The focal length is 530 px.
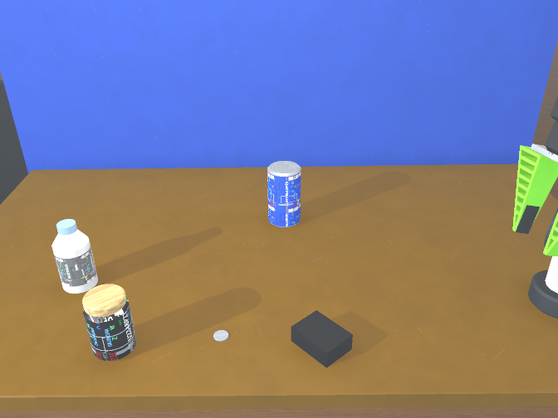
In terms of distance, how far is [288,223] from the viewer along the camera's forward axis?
42.00 inches

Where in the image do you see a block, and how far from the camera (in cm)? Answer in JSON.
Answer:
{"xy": [321, 338], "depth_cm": 76.0}

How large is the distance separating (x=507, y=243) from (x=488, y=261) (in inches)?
3.21

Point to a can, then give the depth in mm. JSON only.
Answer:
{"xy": [284, 193], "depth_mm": 1032}

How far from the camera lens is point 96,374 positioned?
74.3cm

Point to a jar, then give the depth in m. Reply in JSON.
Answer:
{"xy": [109, 322], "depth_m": 0.724}

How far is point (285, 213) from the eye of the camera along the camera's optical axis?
1.05 m

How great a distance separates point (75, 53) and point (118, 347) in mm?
732

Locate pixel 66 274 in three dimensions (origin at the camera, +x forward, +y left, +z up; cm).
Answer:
(88.0, 35.3, -10.8)

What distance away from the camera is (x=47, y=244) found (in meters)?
1.03

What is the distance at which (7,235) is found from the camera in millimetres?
1060

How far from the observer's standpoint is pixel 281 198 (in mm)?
1038

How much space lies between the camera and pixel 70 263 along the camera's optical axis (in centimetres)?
86.8

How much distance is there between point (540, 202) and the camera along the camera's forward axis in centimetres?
56.3

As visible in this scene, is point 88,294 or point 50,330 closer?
point 88,294

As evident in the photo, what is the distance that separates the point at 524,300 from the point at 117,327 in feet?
2.10

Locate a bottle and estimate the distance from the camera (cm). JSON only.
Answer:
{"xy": [74, 258], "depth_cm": 86.6}

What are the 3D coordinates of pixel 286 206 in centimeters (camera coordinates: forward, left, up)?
(104.6, -1.4, 0.6)

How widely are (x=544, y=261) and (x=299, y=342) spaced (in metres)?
0.50

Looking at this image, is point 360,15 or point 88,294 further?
point 360,15
